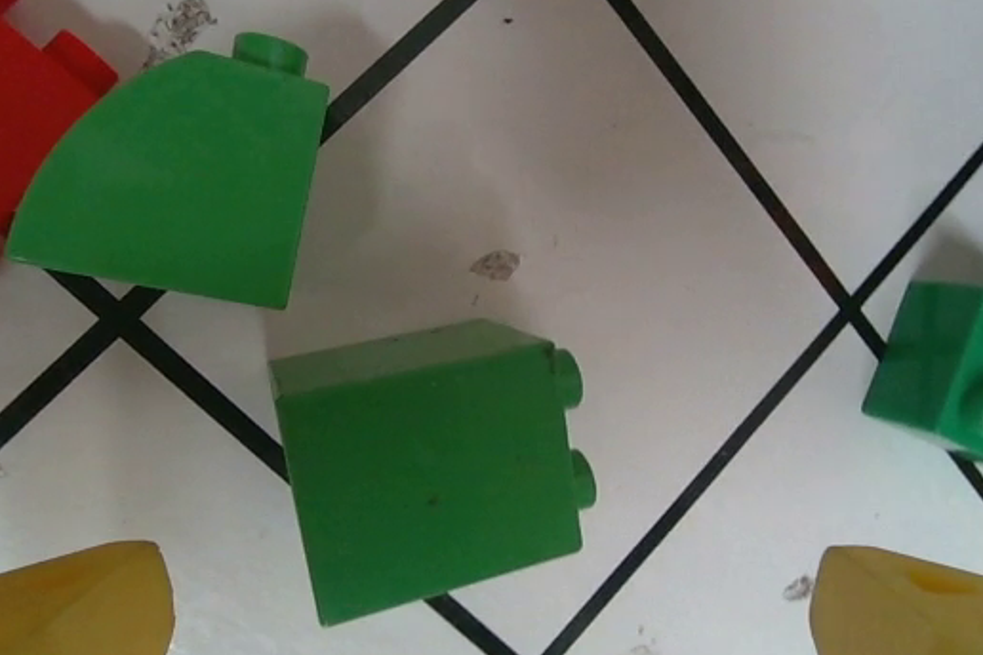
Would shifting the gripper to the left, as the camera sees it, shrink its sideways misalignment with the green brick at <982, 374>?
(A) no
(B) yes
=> A
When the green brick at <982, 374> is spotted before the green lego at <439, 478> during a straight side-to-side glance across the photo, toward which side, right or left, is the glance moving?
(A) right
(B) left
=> B
